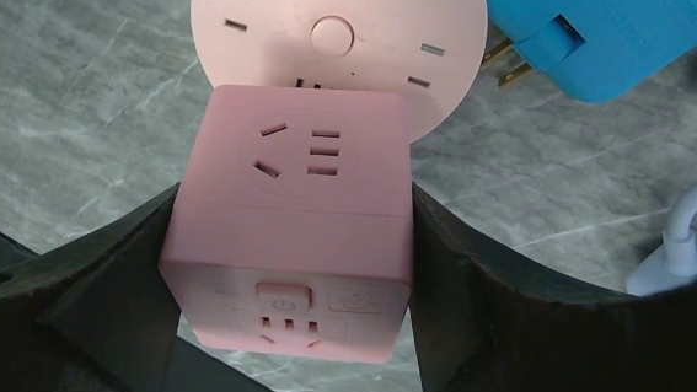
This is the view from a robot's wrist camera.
Suppose the gripper picks items starting from the bottom of the frame and working up. Which of the round pink socket hub or the pink cube seen at (298, 221) does it pick second?
A: the round pink socket hub
B: the pink cube
A

With pixel rows counted downward from the top edge, which has the smaller row number, the pink cube seen at (298, 221) or the round pink socket hub?
A: the pink cube
B: the round pink socket hub
B

